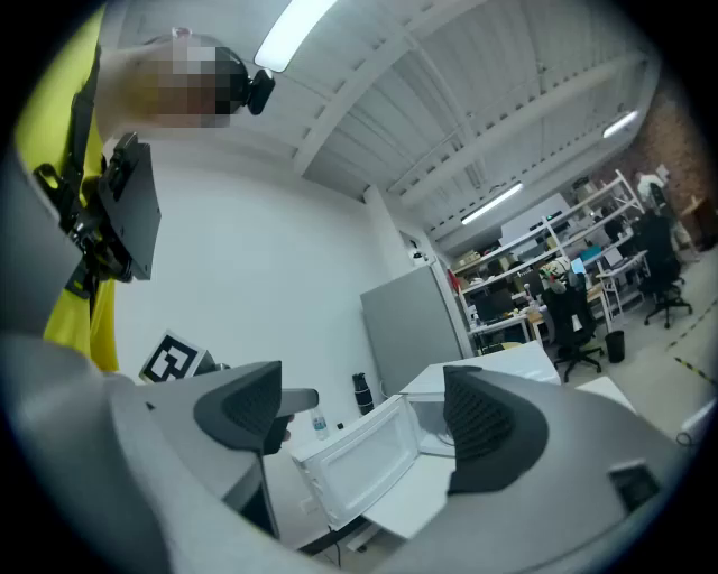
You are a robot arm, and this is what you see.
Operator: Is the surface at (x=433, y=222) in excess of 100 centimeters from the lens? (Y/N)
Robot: Y
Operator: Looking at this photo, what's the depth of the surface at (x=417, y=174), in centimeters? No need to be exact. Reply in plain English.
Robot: Seen from the camera, the surface at (x=417, y=174) lies at a depth of 201 centimeters.
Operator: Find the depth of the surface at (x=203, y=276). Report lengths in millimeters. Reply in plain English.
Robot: Looking through the camera, the surface at (x=203, y=276) is about 646 millimeters away.
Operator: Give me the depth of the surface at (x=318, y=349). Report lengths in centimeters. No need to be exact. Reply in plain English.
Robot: From where the picture was taken, the surface at (x=318, y=349) is about 90 centimeters away.
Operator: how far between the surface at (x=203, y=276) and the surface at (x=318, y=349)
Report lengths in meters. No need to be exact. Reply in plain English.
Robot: The surface at (x=203, y=276) and the surface at (x=318, y=349) are 0.70 meters apart.
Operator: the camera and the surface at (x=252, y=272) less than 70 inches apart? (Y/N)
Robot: Y
